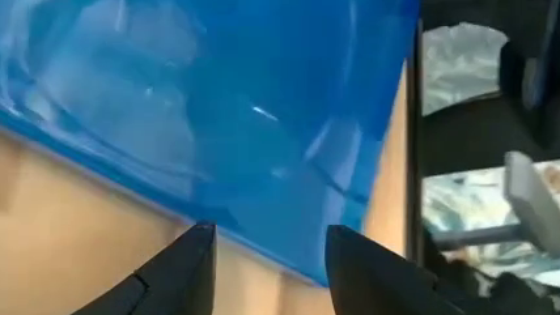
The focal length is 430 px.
the spot at <258, 120> z-depth ... 13.7 cm
nearer the camera, the spot at <212, 102> or the spot at <190, 254> ... the spot at <190, 254>
the spot at <544, 128> range from camera ... 21.5 cm
the spot at <233, 149> distance from viewpoint ... 12.9 cm
est. distance the spot at <278, 47> to the spot at <258, 120> ... 2.8 cm
